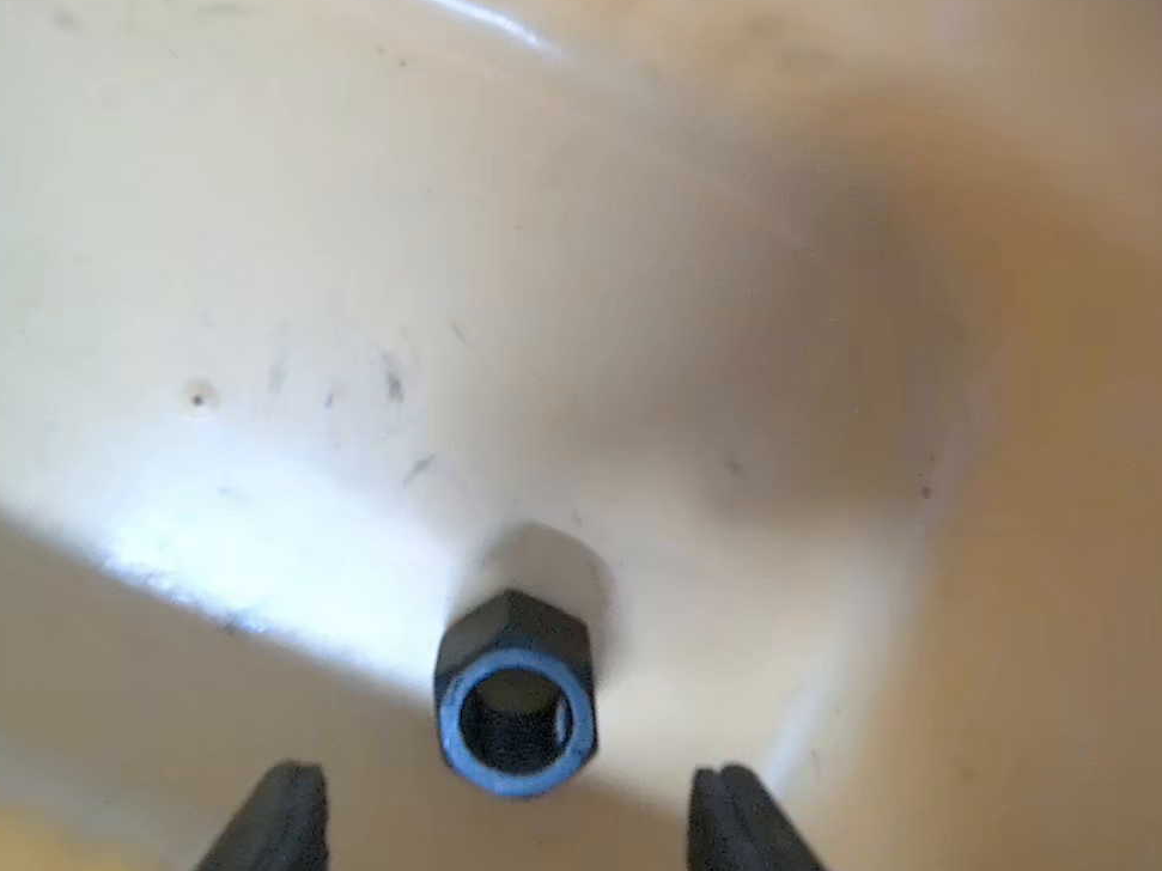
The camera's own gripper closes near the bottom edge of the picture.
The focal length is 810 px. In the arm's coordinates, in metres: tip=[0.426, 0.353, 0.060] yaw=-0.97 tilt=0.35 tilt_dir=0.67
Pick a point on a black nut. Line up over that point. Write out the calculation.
Black nut: pixel (518, 700)
Where the gripper would land: (495, 677)
Error right in the image ≈ 0.004 m
Error up in the image ≈ -0.004 m
Image right, in the arm's axes = (cos(yaw), sin(yaw)) = (cos(-0.97), sin(-0.97)) = (0.565, -0.825)
Image up, in the arm's axes = (-sin(yaw), cos(yaw)) = (0.825, 0.565)
Move = error right · image right + error up · image up = 0.004 · (0.565, -0.825) + (-0.004) · (0.825, 0.565) = (-0.001, -0.006) m
Target = tip + move = (0.426, 0.353) + (-0.001, -0.006) = (0.425, 0.347) m
Length of the move = √((-0.001)² + (-0.006)²) = 0.006 m
Lined up before the move (within 0.02 m)? 0.006 < 0.02, so yes
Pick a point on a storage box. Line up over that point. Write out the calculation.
Storage box: pixel (65, 156)
Where the gripper would land: (495, 677)
Error right in the image ≈ -0.067 m
Error up in the image ≈ 0.076 m
Image right, in the arm's axes = (cos(yaw), sin(yaw)) = (cos(-0.97), sin(-0.97)) = (0.565, -0.825)
Image up, in the arm's axes = (-sin(yaw), cos(yaw)) = (0.825, 0.565)
Move = error right · image right + error up · image up = -0.067 · (0.565, -0.825) + 0.076 · (0.825, 0.565) = (0.025, 0.098) m
Target = tip + move = (0.426, 0.353) + (0.025, 0.098) = (0.451, 0.451) m
Length of the move = √(0.025² + 0.098²) = 0.101 m
Lined up before the move (within 0.02 m)? 0.101 ≥ 0.02, so no
